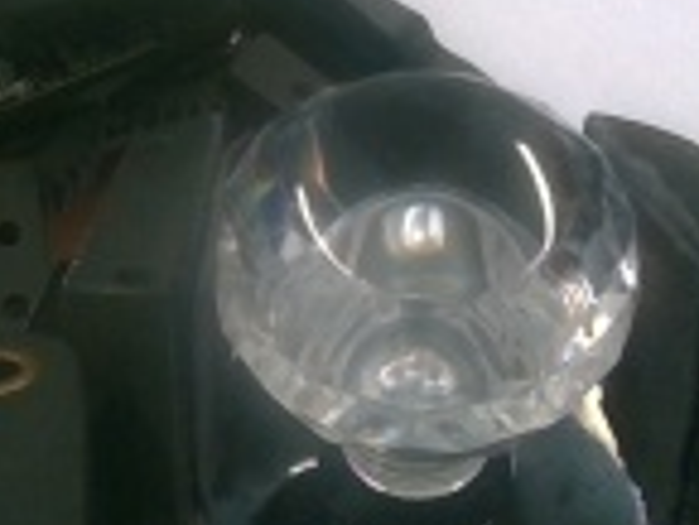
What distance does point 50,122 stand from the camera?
142 millimetres

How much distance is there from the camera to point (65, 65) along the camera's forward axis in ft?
0.450

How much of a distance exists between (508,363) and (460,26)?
29.5cm

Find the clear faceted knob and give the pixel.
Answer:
(421, 257)

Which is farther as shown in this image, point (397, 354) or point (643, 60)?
point (643, 60)

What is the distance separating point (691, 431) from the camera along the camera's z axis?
0.265 feet

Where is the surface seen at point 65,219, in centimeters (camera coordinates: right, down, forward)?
(-4.1, -0.6, 14.9)

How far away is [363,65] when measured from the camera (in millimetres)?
161

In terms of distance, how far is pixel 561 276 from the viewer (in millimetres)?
76

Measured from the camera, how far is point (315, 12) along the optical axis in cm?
15.6

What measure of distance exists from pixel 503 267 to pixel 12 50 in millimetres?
86

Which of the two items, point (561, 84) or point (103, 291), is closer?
point (103, 291)

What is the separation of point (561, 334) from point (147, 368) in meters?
0.029

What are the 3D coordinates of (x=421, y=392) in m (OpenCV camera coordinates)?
(0.005, 0.009, 0.074)

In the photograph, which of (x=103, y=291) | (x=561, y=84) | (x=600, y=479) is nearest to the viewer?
(x=103, y=291)

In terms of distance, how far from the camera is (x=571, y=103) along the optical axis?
32.5 centimetres

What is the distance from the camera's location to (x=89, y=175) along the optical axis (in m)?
0.152
